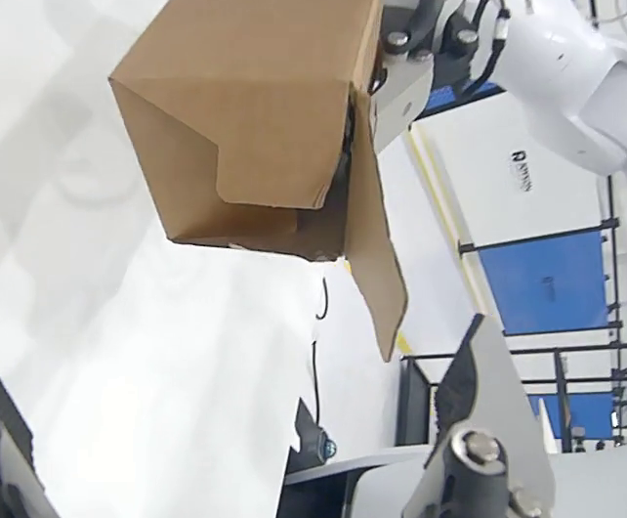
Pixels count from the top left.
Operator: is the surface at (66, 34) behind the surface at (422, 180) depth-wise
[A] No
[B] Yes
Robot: A
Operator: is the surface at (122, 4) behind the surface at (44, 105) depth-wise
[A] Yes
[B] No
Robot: A
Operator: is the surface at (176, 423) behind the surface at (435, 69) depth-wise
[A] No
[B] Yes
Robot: B
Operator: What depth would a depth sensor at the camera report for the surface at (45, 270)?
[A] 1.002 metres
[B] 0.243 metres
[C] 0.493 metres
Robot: B
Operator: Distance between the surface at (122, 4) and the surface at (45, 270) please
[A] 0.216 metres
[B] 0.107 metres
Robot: A
